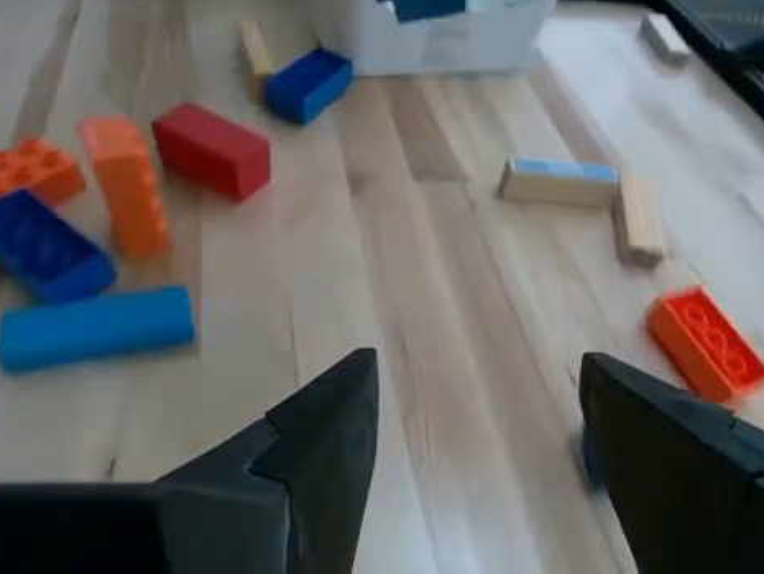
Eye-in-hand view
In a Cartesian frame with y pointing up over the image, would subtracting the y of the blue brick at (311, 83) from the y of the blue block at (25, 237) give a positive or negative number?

negative

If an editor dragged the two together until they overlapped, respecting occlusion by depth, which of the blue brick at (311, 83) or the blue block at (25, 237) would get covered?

the blue brick

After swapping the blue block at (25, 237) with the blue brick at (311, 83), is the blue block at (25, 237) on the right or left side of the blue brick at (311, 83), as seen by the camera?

right

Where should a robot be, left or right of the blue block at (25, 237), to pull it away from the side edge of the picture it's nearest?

right

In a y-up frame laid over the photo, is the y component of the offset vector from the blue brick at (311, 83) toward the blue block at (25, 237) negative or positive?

negative

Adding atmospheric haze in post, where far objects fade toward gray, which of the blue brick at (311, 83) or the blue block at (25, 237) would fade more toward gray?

the blue brick

